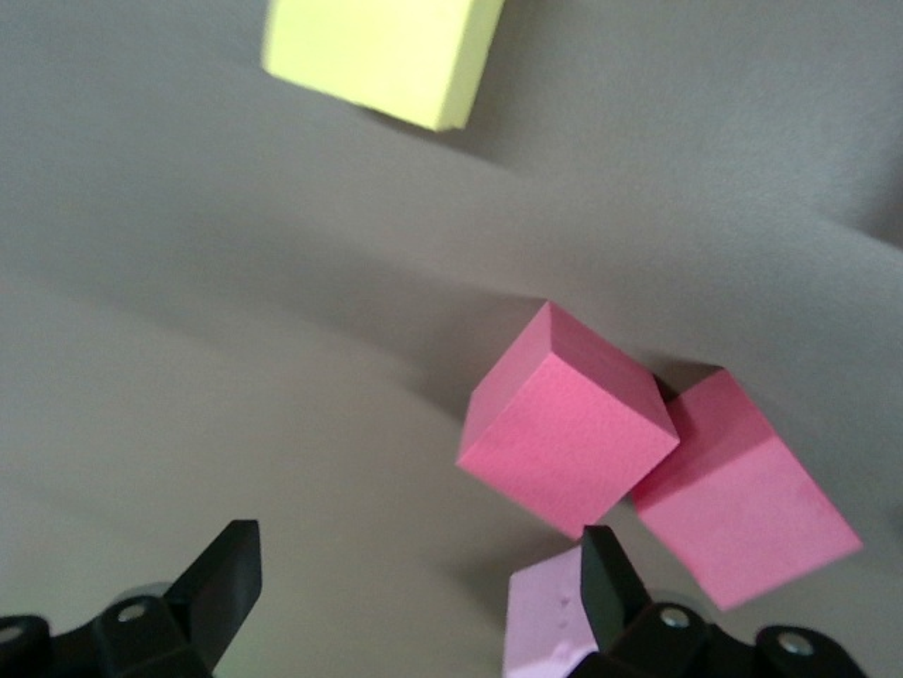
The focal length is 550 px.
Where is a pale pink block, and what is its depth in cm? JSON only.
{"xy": [731, 502], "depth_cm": 20.3}
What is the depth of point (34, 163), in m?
0.257
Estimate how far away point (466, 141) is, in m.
0.227
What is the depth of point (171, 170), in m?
0.249
